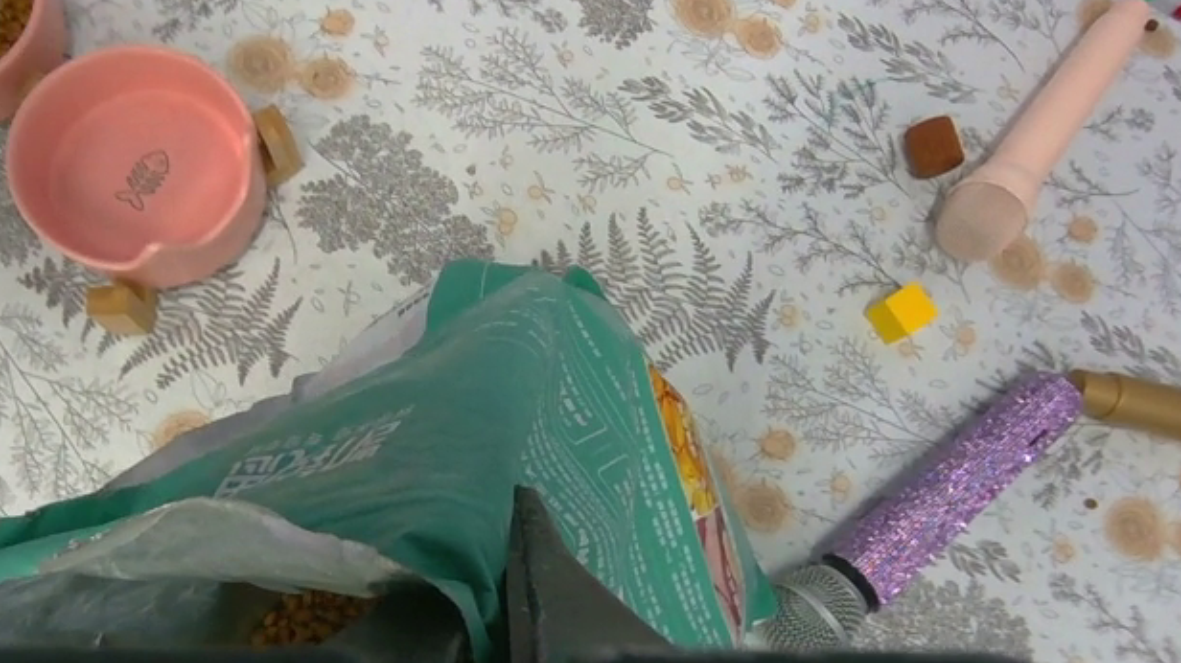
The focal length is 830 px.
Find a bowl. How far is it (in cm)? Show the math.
Location: (131, 152)
Opposite edges: (17, 112), (263, 210)
Apparent size = √((263 − 17)² + (210 − 112)²) = 265 px
True size ≈ 13.4 cm
Distance from the camera = focal length × true size ÷ apparent size = 830 × 13.4 ÷ 265 = 42.0 cm
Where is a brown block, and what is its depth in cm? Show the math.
Location: (119, 305)
Opposite edges: (87, 308), (156, 308)
Apparent size = 156 − 87 = 69 px
True size ≈ 3.6 cm
Distance from the camera = focal length × true size ÷ apparent size = 830 × 3.6 ÷ 69 = 43.3 cm
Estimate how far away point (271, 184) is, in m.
0.489
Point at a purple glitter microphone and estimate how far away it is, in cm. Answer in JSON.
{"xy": [915, 522], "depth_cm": 45.7}
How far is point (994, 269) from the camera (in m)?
0.533
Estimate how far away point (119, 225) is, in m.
0.452
